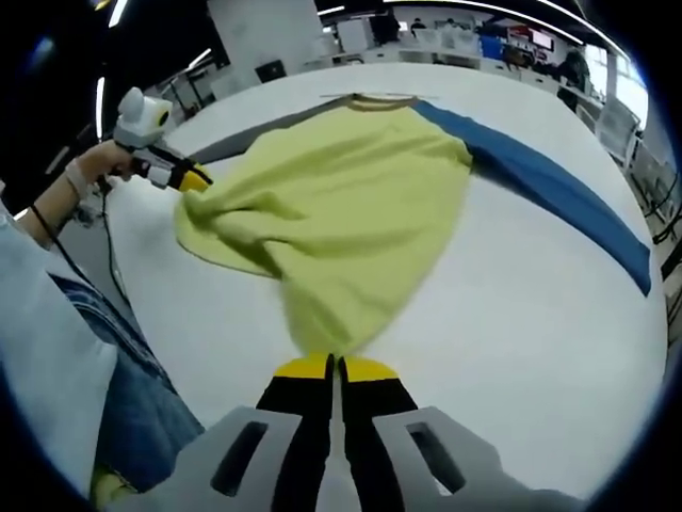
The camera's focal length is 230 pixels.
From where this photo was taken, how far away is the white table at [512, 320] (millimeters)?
about 105 millimeters
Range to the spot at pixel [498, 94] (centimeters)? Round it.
about 34 centimeters
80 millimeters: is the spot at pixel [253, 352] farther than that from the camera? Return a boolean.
true
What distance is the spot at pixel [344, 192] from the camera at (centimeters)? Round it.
about 20 centimeters
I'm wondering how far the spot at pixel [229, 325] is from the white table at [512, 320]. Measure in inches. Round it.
about 8 inches
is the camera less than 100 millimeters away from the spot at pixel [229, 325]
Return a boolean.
false
